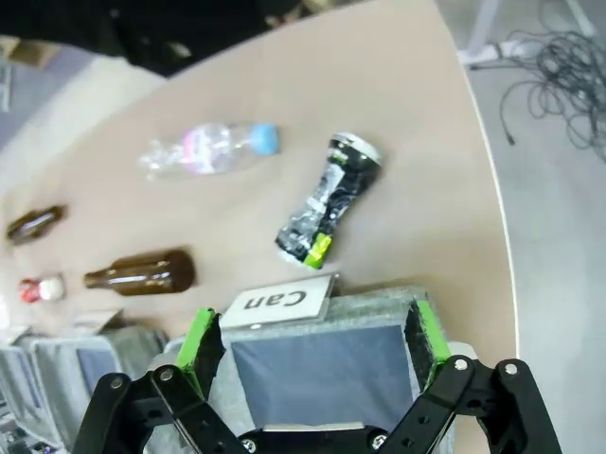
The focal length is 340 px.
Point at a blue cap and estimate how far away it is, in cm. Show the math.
Location: (263, 132)
Endpoints: (263, 124), (263, 154)
Apparent size = 154 - 124 = 30 px
True size ~ 3.2 cm
Depth = focal length * true size / apparent size = 340 * 3.2 / 30 = 36.3 cm
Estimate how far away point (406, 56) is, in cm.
32.7
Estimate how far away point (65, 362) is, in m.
0.49
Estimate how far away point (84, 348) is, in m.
0.50
